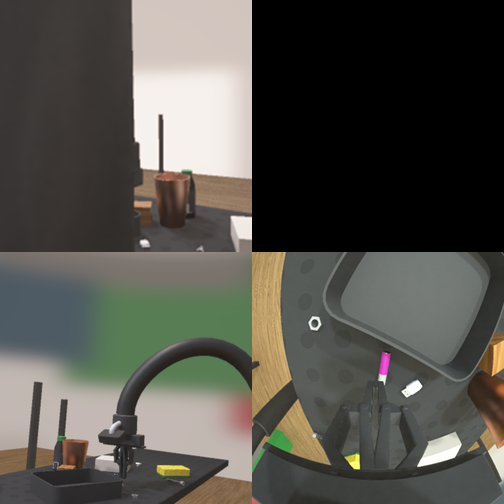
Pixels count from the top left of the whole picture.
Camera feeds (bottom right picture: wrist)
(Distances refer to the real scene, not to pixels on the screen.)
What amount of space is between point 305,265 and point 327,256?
0.03 metres

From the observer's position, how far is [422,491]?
29mm

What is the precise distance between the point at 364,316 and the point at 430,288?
0.09 meters

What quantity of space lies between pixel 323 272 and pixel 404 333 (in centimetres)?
12.7

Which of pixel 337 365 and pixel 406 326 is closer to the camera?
pixel 406 326

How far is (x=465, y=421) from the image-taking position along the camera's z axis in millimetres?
217

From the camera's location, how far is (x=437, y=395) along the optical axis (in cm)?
17.4

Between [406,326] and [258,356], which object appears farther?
[258,356]

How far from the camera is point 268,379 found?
3.586ft

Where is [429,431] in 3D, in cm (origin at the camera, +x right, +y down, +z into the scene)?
(11.0, 11.7, 22.3)

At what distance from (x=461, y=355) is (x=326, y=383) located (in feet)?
0.64

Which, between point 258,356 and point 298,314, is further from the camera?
point 258,356

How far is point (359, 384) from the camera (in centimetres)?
16.5

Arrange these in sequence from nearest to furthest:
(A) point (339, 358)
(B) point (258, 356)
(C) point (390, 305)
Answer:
(C) point (390, 305) → (A) point (339, 358) → (B) point (258, 356)

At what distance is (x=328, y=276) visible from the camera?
9.5cm

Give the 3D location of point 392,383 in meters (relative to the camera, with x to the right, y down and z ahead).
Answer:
(0.020, 0.008, 0.164)

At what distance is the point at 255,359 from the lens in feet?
3.15

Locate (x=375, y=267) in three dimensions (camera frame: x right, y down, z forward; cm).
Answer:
(-0.2, -11.9, 9.0)

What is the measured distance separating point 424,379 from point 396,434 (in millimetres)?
132

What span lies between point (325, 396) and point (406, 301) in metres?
0.18

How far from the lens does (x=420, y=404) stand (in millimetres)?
183

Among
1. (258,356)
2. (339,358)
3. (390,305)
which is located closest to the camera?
(390,305)

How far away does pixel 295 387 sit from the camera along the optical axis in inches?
6.74
